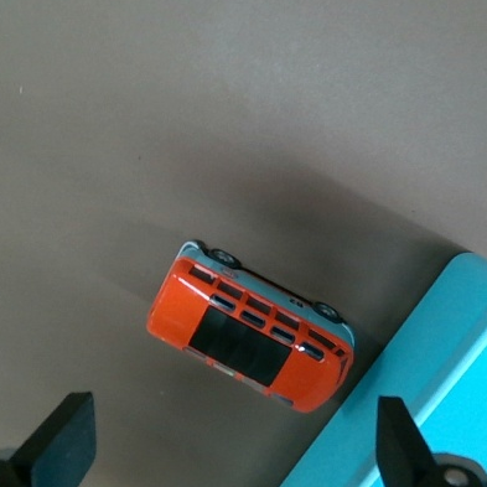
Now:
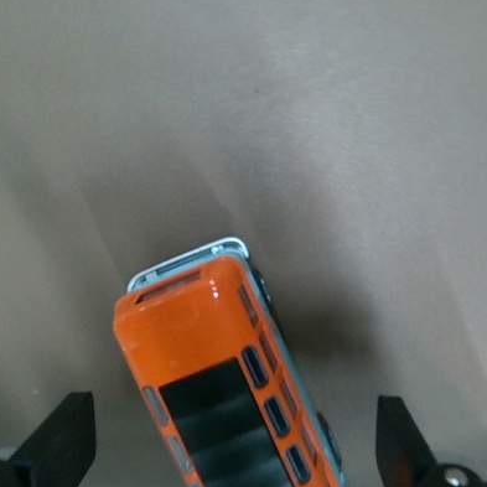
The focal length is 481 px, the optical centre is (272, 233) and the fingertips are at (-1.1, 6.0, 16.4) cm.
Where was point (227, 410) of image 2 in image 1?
[223, 332]
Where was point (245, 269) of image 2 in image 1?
[196, 256]
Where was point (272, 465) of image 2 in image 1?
[264, 342]
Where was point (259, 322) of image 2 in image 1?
[216, 279]
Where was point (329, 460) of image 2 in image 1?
[315, 321]
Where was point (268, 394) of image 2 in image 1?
[239, 311]
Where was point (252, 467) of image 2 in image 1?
[258, 350]
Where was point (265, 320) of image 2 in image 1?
[223, 274]
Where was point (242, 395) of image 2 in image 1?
[224, 320]
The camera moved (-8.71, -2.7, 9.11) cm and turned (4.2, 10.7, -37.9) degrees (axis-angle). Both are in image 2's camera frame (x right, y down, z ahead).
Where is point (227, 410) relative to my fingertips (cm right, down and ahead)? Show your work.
Same point in image 1: (223, 332)
Lens distortion: small
Corrected for the turn = (223, 332) rotated by (-4.2, -10.7, 37.9) degrees = (68, 288)
Shift in x = 68 − 227 = -159 px
Pixels from centre = 68 − 272 = -204 px
Depth = (focal length × move right − pixels from centre × move ahead) ÷ shift = (481 × (-8.71) − (-204) × 9.11) ÷ (-159) = (-4189.51 − (-1858.44)) ÷ (-159) = -2331.07 ÷ (-159) = 14.7 cm
Right of the camera = (x − centre x) × depth ÷ focal length = (227 − 272) × 14.7 ÷ 481 = -1.4 cm
Down from the camera = (y − centre y) × depth ÷ focal length = (410 − 233) × 14.7 ÷ 481 = 5.4 cm
Offset = (right, down, depth) − fingertips = (-1.4, 5.4, 14.7) − (-1.1, 6.0, 16.4) = (-0.3, -0.6, -1.7) cm
Between the fingers? yes
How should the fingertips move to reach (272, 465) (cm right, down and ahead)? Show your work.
Same point in image 1: (264, 342)
Lens distortion: small
Corrected for the turn = (264, 342) rotated by (-4.2, -10.7, 37.9) degrees = (97, 322)
Shift in x = 97 − 272 = -175 px
Pixels from centre = 97 − 272 = -175 px
Depth = (focal length × move right − pixels from centre × move ahead) ÷ shift = (481 × (-8.71) − (-175) × 9.11) ÷ (-175) = (-4189.51 − (-1594.25)) ÷ (-175) = -2595.26 ÷ (-175) = 14.8 cm
Right of the camera = (x − centre x) × depth ÷ focal length = (272 − 272) × 14.8 ÷ 481 = 0.0 cm
Down from the camera = (y − centre y) × depth ÷ focal length = (465 − 233) × 14.8 ÷ 481 = 7.1 cm
Offset = (right, down, depth) − fingertips = (0.0, 7.1, 14.8) − (-1.1, 6.0, 16.4) = (1.1, 1.1, -1.6) cm
Between the fingers? maybe
